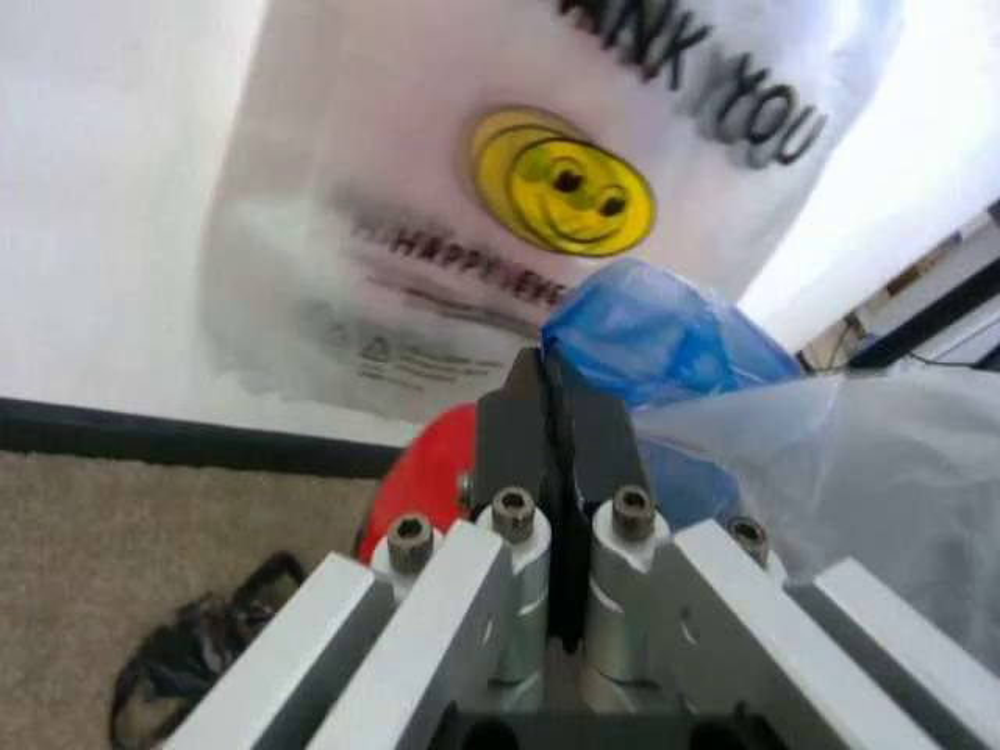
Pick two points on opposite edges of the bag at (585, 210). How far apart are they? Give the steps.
True span ≈ 37.2 cm
Edge pixels: (213, 210), (797, 210)
Span in pixels = 797 − 213 = 584 px
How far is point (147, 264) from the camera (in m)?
0.31
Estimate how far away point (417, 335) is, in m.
0.34
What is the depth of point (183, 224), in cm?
30.1
